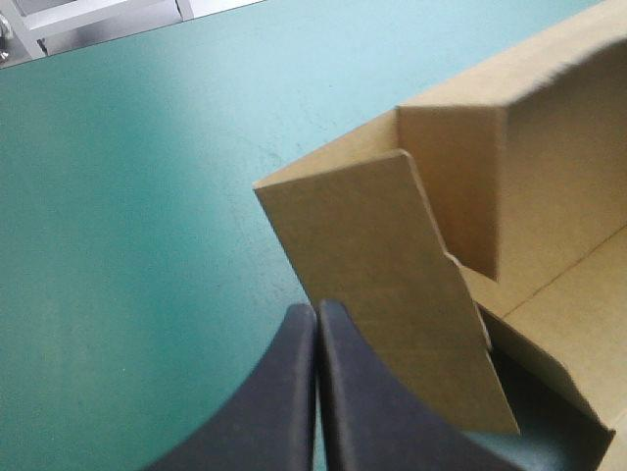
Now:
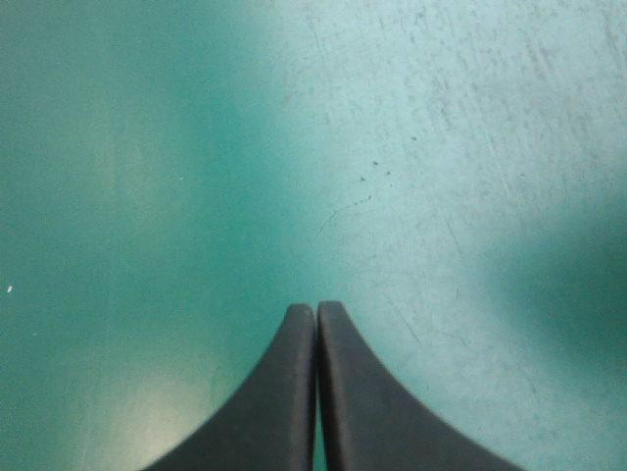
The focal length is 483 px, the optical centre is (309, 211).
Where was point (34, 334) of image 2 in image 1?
out of view
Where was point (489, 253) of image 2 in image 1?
hidden
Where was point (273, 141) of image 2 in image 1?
[207, 323]
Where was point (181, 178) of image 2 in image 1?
[123, 367]
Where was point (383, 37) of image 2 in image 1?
hidden
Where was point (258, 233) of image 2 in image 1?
[195, 412]
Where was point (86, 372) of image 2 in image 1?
out of view
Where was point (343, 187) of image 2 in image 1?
hidden
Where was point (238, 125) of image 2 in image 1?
[176, 312]
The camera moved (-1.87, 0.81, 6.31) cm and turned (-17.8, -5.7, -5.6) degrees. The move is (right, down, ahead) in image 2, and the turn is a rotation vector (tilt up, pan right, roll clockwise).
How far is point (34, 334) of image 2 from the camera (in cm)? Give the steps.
Same point in image 1: out of view, so can't triangulate
Estimated depth ≈ 30.3 cm
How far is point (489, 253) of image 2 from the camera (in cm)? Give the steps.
Same point in image 1: hidden, so can't triangulate
Estimated depth ≈ 28.7 cm
